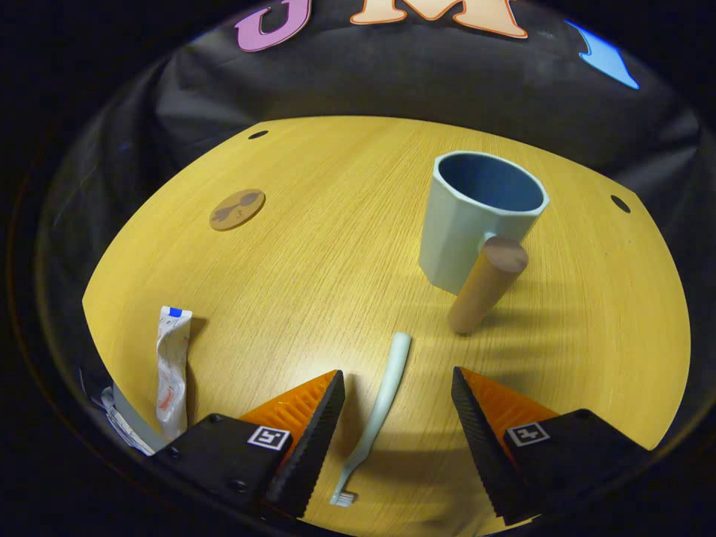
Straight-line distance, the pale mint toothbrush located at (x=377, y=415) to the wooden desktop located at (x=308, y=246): 18 centimetres.
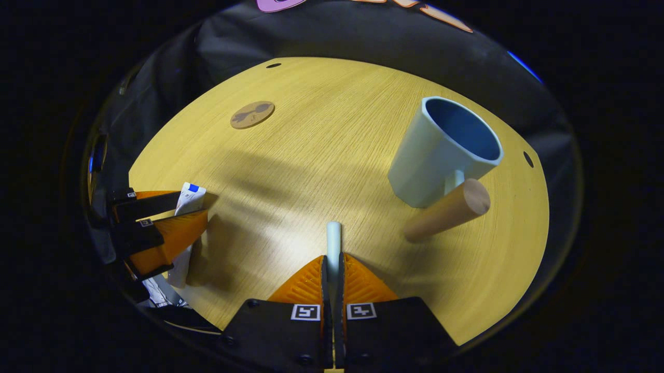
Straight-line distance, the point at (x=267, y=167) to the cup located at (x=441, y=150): 18 centimetres.
